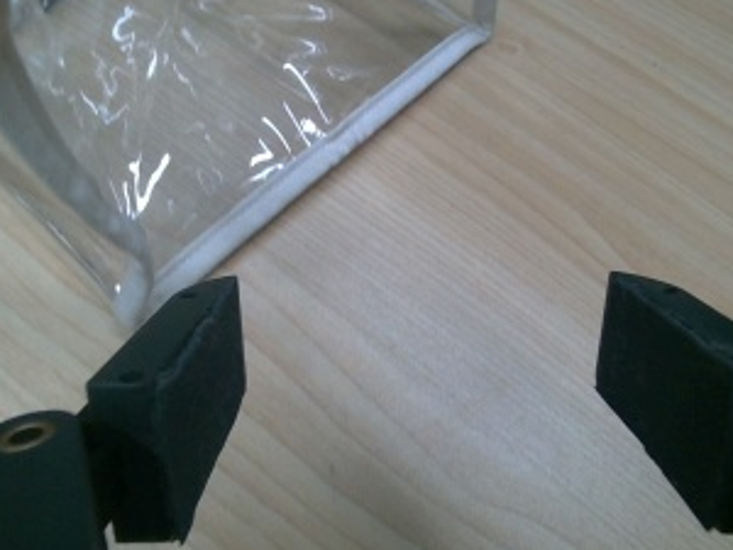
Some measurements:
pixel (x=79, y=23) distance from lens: 216mm.
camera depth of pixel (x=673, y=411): 77mm.
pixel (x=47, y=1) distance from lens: 218mm.
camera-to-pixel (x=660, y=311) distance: 79mm.
